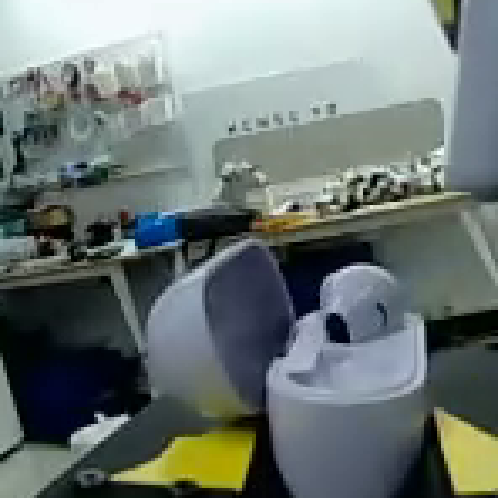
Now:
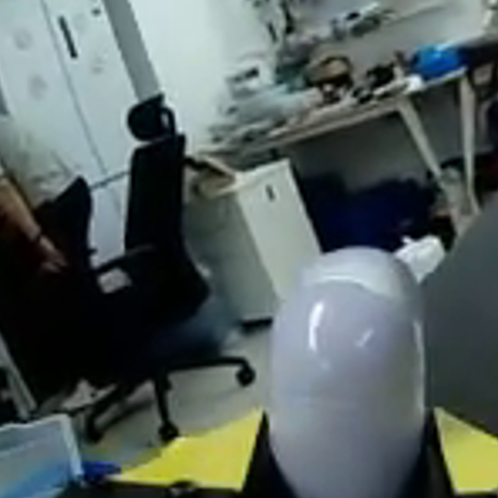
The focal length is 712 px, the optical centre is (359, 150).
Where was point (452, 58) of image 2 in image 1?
[171, 228]
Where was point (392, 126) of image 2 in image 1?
[101, 290]
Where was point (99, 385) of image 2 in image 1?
out of view
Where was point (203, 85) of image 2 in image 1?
out of view
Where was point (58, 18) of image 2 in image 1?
out of view
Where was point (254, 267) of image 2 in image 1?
out of view
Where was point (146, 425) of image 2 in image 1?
out of view
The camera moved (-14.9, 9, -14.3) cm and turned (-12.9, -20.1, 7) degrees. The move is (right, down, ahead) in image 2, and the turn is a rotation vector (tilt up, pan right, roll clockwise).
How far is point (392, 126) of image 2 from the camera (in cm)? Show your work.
In image 1: (101, 290)
Lens distortion: too large to triangulate
Estimated depth ~ 345.1 cm
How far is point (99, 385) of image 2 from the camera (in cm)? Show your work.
In image 1: out of view, so can't triangulate
Estimated depth ~ 266.7 cm
